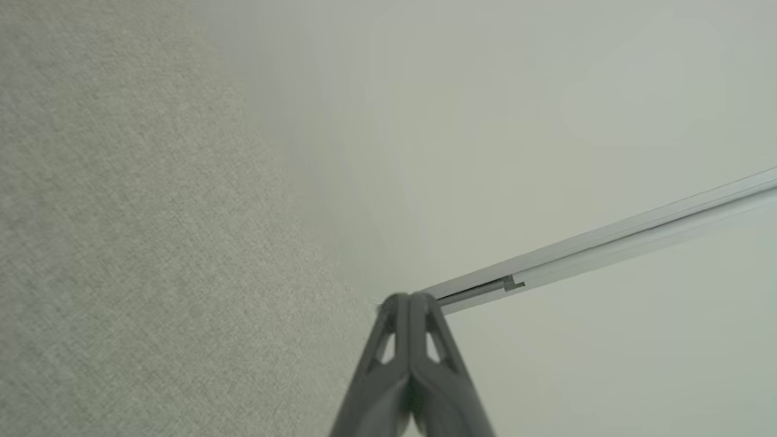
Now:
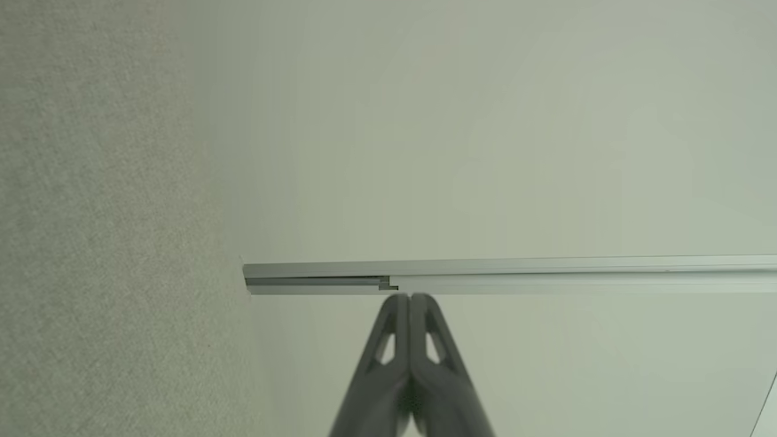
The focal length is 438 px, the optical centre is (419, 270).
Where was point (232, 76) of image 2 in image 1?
[317, 147]
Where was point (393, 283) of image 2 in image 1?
[517, 280]
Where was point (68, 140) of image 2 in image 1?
[208, 239]
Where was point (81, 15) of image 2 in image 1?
[188, 141]
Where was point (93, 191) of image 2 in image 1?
[237, 273]
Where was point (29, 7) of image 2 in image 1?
[152, 149]
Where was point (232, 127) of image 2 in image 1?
[331, 190]
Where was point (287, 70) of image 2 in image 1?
[359, 123]
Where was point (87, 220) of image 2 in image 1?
[239, 297]
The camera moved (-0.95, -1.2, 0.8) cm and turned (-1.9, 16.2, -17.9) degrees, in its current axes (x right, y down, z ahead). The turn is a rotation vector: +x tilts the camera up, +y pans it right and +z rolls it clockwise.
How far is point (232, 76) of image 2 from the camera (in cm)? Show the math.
Same point in image 1: (317, 147)
Lens distortion: small
With the camera's turn undone = (317, 147) rotated by (1.9, -16.2, 17.9) degrees = (226, 69)
Parallax in y = 69 - 76 = -7 px, too small to triangulate
Depth by eye ~ 61.2 cm
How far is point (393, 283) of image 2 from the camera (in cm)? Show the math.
Same point in image 1: (517, 280)
Lens distortion: small
With the camera's turn undone = (517, 280) rotated by (1.9, -16.2, 17.9) degrees = (388, 275)
Parallax in y = 275 - 283 = -8 px, too small to triangulate
Depth by eye ~ 75.6 cm
